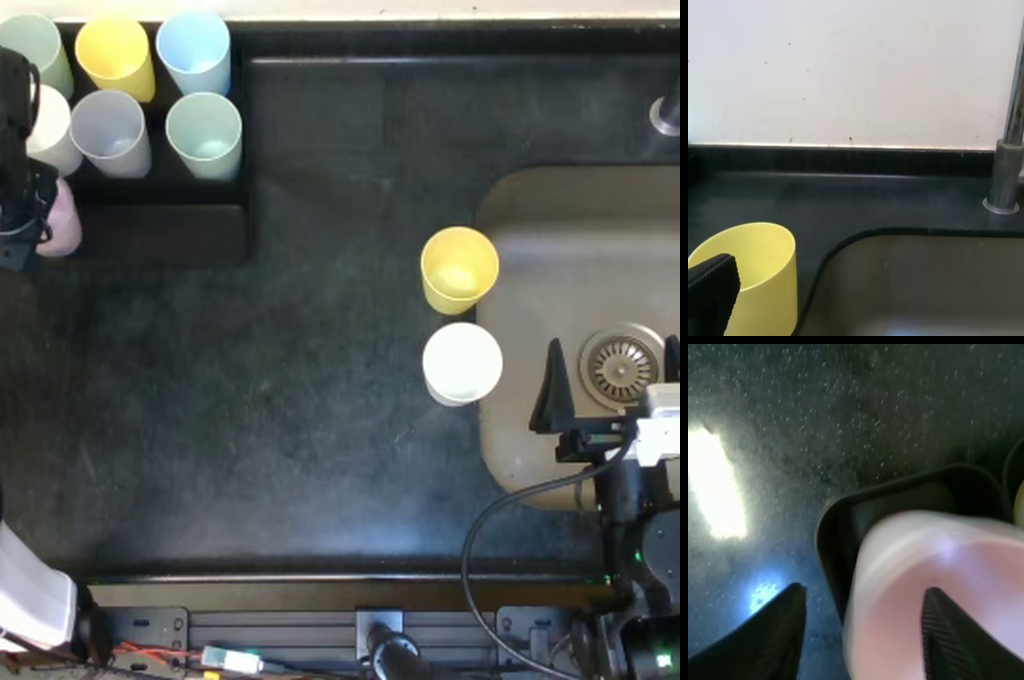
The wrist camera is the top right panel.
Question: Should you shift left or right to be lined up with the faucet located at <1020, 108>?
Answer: Right, as far as I can tell.

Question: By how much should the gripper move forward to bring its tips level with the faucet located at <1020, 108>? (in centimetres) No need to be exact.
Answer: Around 29 cm to go.

